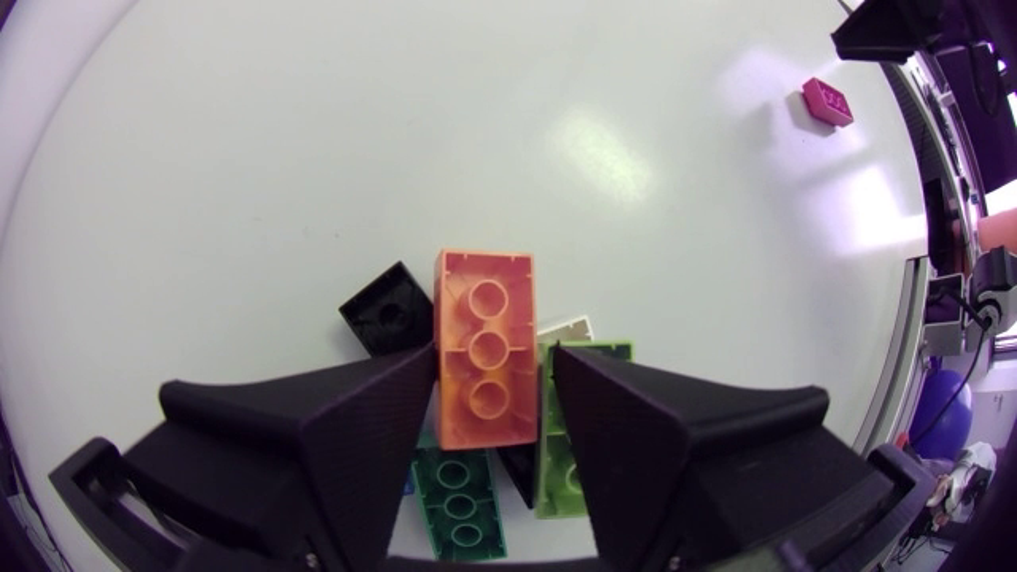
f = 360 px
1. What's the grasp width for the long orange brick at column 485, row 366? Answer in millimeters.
Maybe 37 mm.
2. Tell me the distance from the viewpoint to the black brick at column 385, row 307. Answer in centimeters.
13.2 cm, roughly.
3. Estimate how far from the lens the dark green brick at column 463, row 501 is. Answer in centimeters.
Roughly 12.6 cm from the viewpoint.
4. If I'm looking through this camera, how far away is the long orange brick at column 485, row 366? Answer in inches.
5.0 in from the camera.
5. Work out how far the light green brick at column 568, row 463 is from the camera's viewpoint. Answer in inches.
It's roughly 4.4 in from the lens.
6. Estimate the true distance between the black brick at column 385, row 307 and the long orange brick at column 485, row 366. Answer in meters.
They're about 0.043 m apart.
